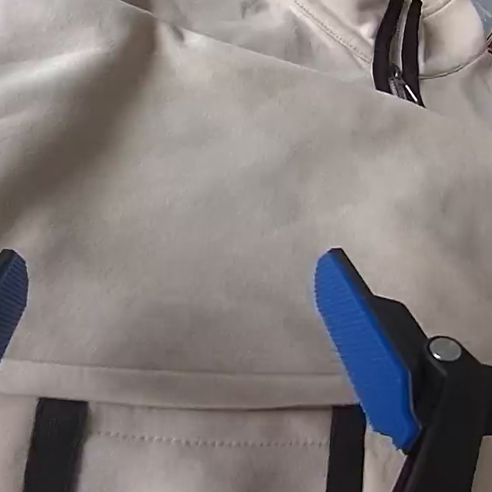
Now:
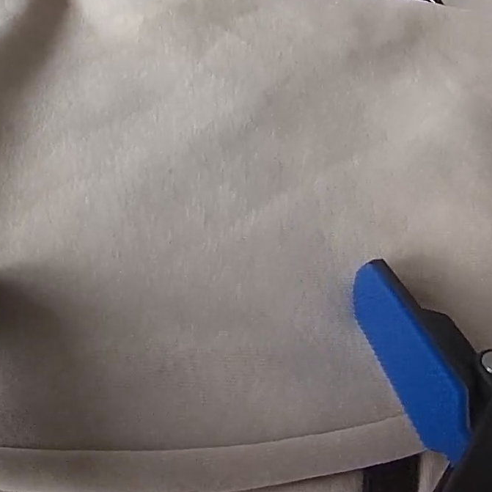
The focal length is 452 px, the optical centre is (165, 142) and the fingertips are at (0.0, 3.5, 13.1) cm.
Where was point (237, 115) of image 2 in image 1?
[272, 159]
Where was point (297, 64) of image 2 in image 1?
[317, 132]
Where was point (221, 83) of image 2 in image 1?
[263, 134]
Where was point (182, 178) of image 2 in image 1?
[233, 196]
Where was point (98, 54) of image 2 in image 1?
[178, 93]
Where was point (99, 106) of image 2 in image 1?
[178, 132]
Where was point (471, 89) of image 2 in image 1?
[432, 175]
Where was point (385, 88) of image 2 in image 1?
[373, 161]
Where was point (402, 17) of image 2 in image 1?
[393, 112]
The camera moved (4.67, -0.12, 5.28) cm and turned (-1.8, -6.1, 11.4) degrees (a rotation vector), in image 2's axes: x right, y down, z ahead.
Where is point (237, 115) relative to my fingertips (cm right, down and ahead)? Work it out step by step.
Match in image 1: (272, 159)
Lens distortion: small
Without the rotation = (272, 159) rotated by (1.8, 6.1, -11.4) degrees = (324, 118)
Disparity in x = 324 - 237 = 87 px
Pixels from centre = 324 - 165 = 159 px
Depth = (focal length * move right - pixels from centre * move ahead) / disparity = (452 * 4.67 - 159 * 5.28) / 87 = (2110.84 - 839.52) / 87 = 1271.32 / 87 = 14.6 cm
Right of the camera = (x - centre x) * depth / focal length = (237 - 165) * 14.6 / 452 = 2.3 cm
Down from the camera = (y - centre y) * depth / focal length = (115 - 142) * 14.6 / 452 = -0.9 cm
Offset = (right, down, depth) - fingertips = (2.3, -0.9, 14.6) - (0.0, 3.5, 13.1) = (2.3, -4.4, 1.5) cm
Would closing now pinch that exact spot? no
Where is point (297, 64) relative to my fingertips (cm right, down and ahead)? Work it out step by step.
Match in image 1: (317, 132)
Lens distortion: small
Without the rotation = (317, 132) rotated by (1.8, 6.1, -11.4) degrees = (366, 81)
Disparity in x = 366 - 297 = 69 px
Pixels from centre = 366 - 165 = 201 px
Depth = (focal length * move right - pixels from centre * move ahead) / disparity = (452 * 4.67 - 201 * 5.28) / 69 = (2110.84 - 1061.28) / 69 = 1049.56 / 69 = 15.2 cm
Right of the camera ≈ 4.6 cm
Down from the camera ≈ -2.7 cm
Offset = (right, down, depth) - fingertips = (4.6, -2.7, 15.2) - (0.0, 3.5, 13.1) = (4.6, -6.2, 2.1) cm
Would closing now pinch that exact spot? no
